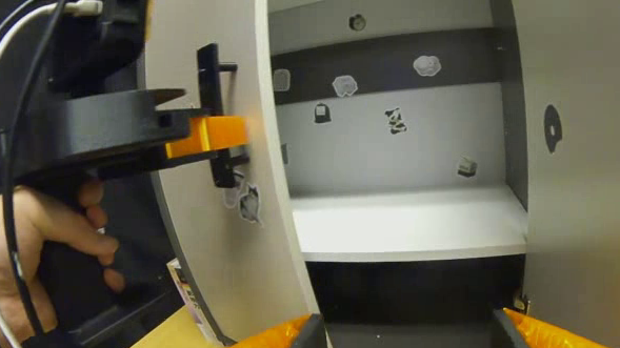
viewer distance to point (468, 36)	519mm
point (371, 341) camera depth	488mm
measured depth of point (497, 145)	546mm
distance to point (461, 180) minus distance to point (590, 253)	441mm
